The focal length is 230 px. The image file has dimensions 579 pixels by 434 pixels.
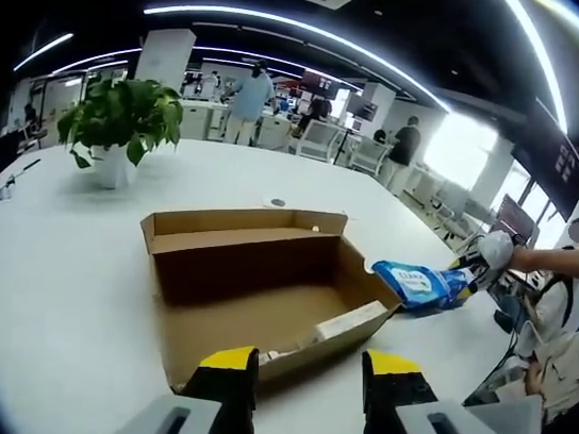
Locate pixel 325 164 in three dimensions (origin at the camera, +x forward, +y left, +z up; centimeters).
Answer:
(116.6, -18.5, 28.3)

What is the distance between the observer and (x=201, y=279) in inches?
10.73

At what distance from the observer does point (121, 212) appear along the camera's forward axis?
0.396m

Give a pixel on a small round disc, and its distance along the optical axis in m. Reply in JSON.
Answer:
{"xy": [277, 201], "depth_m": 0.615}

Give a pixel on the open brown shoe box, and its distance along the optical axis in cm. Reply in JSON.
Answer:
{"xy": [264, 289], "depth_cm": 33.0}

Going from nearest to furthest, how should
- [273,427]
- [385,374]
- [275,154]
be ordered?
1. [385,374]
2. [273,427]
3. [275,154]

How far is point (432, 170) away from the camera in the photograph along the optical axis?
3.978 meters

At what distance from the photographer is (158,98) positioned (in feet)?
1.455

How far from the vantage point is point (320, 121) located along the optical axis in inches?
97.59

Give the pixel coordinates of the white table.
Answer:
(56, 289)

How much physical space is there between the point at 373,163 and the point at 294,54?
3898 millimetres

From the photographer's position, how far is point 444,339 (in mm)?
313

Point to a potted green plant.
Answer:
[120, 119]

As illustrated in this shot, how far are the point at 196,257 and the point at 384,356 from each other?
0.232 meters

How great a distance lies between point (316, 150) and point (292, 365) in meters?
2.752

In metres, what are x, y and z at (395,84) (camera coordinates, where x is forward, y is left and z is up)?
(4.334, -2.426, 3.343)

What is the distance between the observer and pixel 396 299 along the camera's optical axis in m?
0.268

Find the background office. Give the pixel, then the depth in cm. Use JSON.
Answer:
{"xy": [275, 132], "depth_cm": 292.9}

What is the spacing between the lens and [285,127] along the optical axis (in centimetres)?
291.8

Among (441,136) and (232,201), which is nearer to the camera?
(232,201)

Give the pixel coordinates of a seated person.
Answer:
(557, 343)

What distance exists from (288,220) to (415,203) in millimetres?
4167

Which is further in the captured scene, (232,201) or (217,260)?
(232,201)
